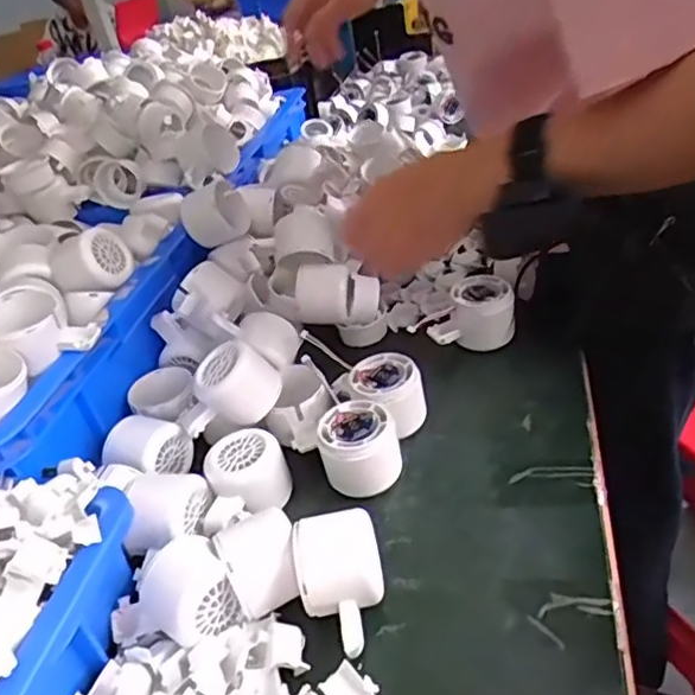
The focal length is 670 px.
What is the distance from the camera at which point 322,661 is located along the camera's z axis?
0.403m

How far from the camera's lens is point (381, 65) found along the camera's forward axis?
54.12 inches

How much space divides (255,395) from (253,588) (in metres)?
0.170

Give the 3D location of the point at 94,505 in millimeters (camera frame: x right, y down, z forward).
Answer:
(-161, 101, 431)

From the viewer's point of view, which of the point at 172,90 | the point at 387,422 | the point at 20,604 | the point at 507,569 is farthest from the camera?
the point at 172,90

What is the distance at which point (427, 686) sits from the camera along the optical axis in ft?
1.242

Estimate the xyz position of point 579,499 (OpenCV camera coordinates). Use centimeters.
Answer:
(16.1, 10.5, 46.4)

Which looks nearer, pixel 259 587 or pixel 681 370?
pixel 259 587

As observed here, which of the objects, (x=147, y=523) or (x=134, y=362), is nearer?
(x=147, y=523)

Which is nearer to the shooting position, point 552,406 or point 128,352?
point 552,406

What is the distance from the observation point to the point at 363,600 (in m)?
0.408

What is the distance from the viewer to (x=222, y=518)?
0.482m

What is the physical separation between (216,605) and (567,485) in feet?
0.825

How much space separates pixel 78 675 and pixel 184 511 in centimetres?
11.6

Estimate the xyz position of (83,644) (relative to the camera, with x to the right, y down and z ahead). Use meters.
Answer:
(-0.156, 0.176, 0.404)

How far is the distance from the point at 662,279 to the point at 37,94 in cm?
87.6

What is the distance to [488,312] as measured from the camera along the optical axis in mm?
597

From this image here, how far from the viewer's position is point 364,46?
1.466m

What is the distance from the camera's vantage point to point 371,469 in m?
0.493

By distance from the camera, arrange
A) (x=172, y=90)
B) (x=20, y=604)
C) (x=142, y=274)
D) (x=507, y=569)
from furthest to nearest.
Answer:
(x=172, y=90) > (x=142, y=274) > (x=507, y=569) > (x=20, y=604)

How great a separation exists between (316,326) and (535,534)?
0.996 feet

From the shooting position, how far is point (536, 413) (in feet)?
1.779

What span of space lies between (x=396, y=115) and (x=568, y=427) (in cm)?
81.9
